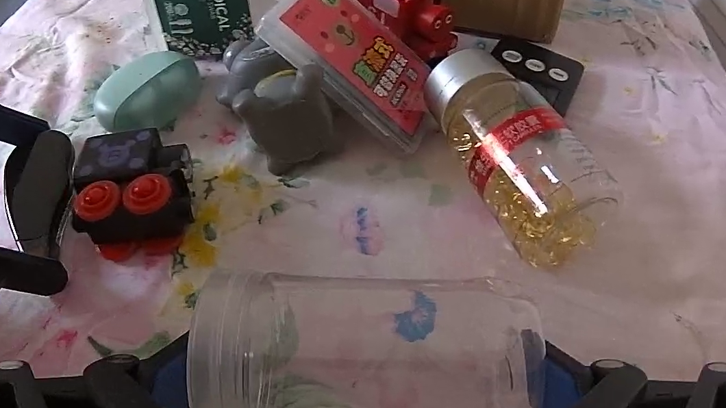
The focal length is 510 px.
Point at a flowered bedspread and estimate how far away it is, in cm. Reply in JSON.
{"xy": [683, 282], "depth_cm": 18.4}
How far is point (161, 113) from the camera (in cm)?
23.4
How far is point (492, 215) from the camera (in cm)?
19.4
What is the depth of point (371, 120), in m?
0.217
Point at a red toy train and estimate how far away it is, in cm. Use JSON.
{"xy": [405, 1], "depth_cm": 23.1}
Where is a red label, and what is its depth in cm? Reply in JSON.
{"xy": [493, 152], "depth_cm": 18.6}
